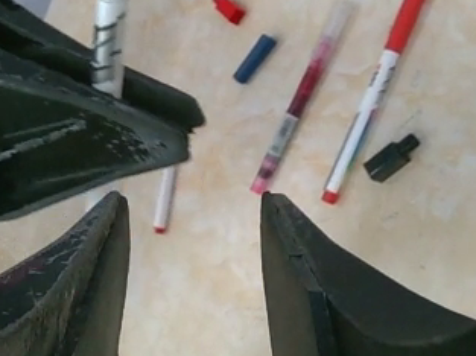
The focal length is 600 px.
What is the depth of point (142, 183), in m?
0.51
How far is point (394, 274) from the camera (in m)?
0.33
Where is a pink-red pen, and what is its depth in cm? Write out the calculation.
Position in the image: (342, 9)
Edges: (259, 192), (346, 2)
Span in the image = √((346 - 259)² + (192 - 2)²) = 209 px
Physical span ≈ 14.2 cm
Distance = focal length × physical span / span in the image = 600 × 14.2 / 209 = 40.8 cm
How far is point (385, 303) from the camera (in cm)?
8.1
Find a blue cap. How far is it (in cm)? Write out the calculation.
Position in the image: (265, 44)
Edges: (237, 81), (271, 36)
Span in the image = √((271 - 237)² + (81 - 36)²) = 56 px
Physical span ≈ 4.1 cm
Distance = focal length × physical span / span in the image = 600 × 4.1 / 56 = 43.9 cm
